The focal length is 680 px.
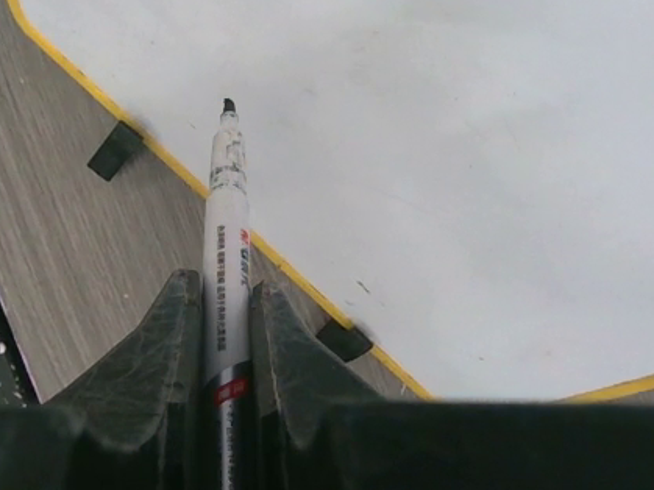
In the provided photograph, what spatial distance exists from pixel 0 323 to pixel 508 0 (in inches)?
10.37

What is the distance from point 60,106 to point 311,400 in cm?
27.2

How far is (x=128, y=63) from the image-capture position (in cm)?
27.2

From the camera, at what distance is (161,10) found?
0.25 m

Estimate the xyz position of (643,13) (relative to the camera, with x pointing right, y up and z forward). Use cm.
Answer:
(8.6, 6.4, 19.3)

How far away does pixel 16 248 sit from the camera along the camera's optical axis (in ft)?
1.02

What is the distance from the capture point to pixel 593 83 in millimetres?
210

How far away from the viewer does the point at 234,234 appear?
0.14 metres

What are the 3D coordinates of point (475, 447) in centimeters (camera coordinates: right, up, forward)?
(0.7, -1.0, 3.6)

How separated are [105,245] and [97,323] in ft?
0.13

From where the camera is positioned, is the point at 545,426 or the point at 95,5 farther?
the point at 95,5

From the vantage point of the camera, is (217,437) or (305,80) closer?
(217,437)

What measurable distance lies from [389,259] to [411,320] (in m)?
0.04

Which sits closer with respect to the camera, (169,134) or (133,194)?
(169,134)

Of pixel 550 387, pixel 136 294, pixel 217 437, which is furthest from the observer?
pixel 136 294

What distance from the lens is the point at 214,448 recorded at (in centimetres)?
10.8

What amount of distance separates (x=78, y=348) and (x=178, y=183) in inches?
3.75

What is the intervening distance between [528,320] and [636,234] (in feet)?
0.19

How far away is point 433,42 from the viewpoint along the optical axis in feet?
0.72

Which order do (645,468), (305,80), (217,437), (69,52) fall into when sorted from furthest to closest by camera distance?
(69,52) > (305,80) > (217,437) > (645,468)

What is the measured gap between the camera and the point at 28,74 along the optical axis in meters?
0.30

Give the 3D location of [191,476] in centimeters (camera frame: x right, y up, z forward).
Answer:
(-2.0, -3.4, 9.8)

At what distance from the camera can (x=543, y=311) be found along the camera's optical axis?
276 mm
